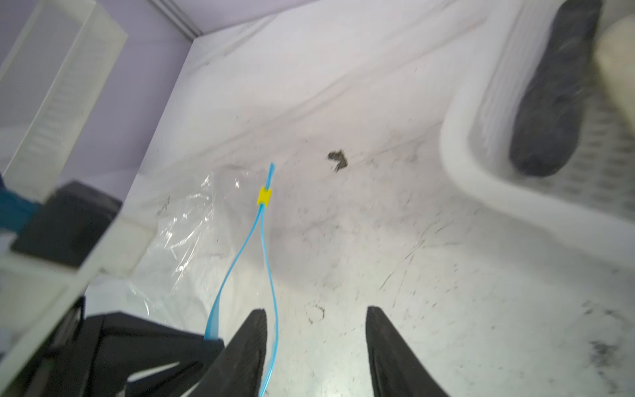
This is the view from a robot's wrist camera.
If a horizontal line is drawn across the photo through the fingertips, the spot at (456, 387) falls below it.
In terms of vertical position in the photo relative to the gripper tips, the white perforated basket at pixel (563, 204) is further up.
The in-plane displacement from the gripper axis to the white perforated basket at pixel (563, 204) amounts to 11.1 cm to the right and 3.9 cm up.
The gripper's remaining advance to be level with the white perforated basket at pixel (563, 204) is 2.2 cm.
